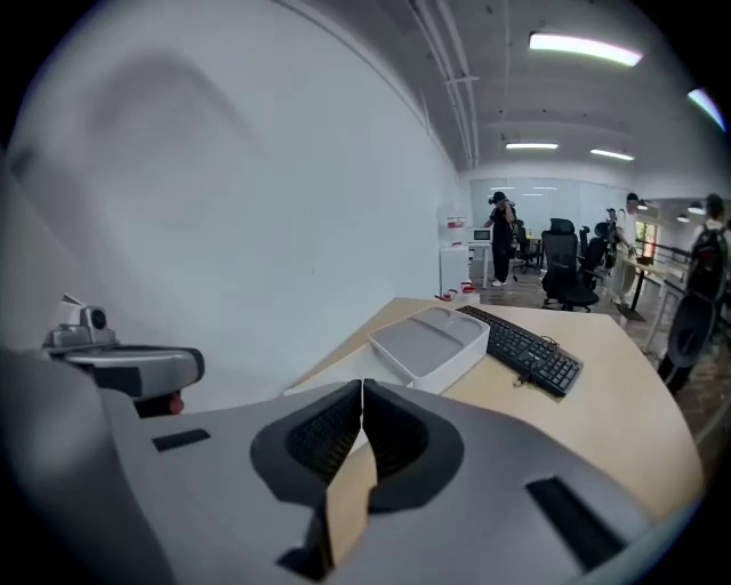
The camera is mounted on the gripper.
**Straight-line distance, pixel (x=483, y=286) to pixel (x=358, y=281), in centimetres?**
around 276.1 cm

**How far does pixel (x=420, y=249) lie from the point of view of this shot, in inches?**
around 46.4 in

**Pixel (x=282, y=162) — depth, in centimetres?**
around 33.3 cm

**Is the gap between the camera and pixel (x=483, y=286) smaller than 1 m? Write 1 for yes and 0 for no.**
0

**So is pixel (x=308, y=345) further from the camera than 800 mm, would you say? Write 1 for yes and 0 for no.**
0

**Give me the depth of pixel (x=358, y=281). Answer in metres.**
around 0.614 m

